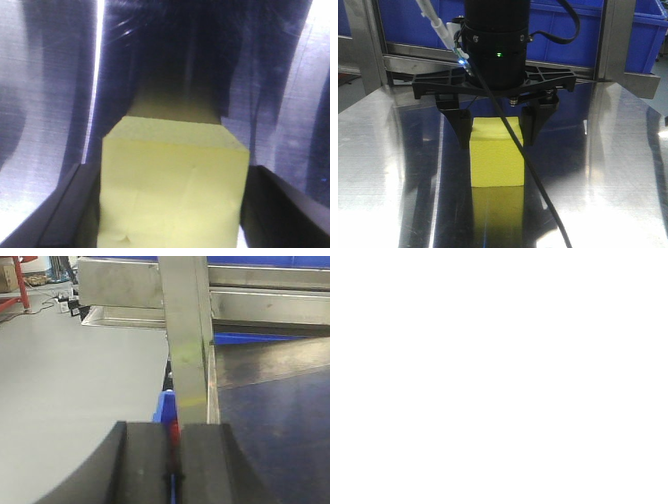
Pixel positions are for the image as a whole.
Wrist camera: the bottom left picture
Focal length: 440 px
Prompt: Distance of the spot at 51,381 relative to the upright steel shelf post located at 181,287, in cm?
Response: Approximately 191.8 cm.

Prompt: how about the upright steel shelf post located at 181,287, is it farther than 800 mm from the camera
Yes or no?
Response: No.

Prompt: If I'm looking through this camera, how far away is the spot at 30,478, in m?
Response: Approximately 1.605 m.

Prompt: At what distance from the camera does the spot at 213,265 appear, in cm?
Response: Approximately 62.6 cm.

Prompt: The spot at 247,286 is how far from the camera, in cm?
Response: Approximately 62.7 cm.

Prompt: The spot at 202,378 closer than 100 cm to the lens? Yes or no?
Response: Yes.

